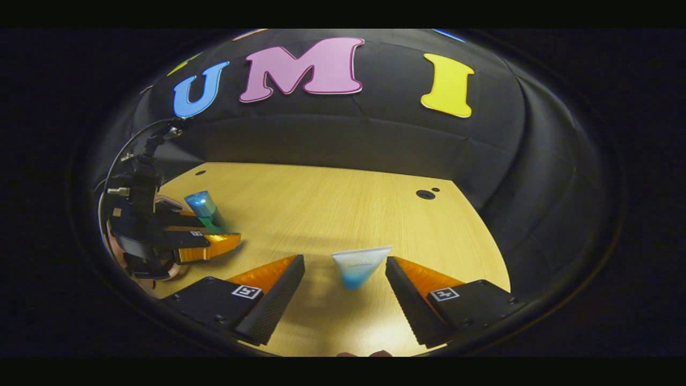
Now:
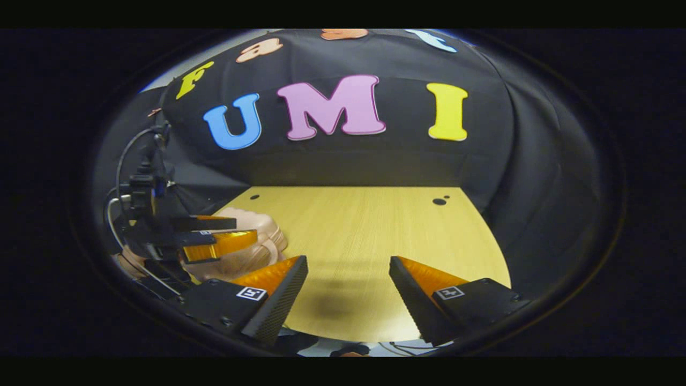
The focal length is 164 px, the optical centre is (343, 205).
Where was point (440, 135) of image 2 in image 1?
[437, 106]
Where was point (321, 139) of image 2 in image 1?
[277, 101]
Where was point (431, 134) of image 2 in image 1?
[424, 102]
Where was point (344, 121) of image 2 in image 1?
[308, 80]
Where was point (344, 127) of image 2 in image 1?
[307, 86]
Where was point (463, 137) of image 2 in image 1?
[466, 114]
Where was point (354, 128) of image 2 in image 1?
[320, 87]
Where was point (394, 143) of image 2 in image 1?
[373, 110]
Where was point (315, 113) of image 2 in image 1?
[276, 73]
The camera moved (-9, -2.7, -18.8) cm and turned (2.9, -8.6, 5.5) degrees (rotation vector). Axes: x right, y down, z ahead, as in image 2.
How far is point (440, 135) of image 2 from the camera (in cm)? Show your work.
In image 1: (437, 106)
Lens distortion: too large to triangulate
Estimated depth ≈ 48.0 cm
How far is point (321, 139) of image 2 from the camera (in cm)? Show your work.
In image 1: (277, 101)
Lens distortion: too large to triangulate
Estimated depth ≈ 57.9 cm
